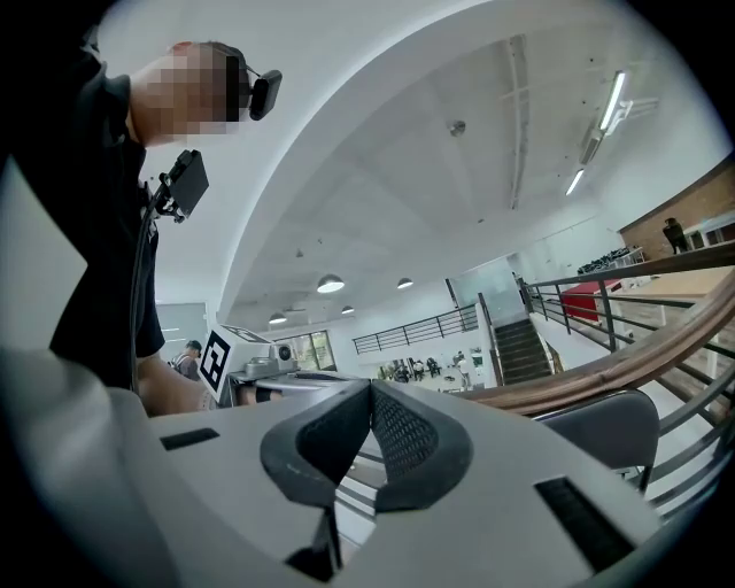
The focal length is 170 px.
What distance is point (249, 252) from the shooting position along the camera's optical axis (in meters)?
1.336

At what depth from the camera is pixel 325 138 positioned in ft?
2.190

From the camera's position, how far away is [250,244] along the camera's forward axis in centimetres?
125.3

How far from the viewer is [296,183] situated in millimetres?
877

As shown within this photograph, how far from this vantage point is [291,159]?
28.31 inches

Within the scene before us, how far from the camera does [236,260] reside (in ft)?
4.483

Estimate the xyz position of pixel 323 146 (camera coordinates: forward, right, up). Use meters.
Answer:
(0.707, -0.244, 0.760)

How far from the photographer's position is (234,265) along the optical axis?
1.450 m

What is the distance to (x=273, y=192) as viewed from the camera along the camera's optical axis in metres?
0.881

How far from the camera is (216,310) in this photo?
2.410m
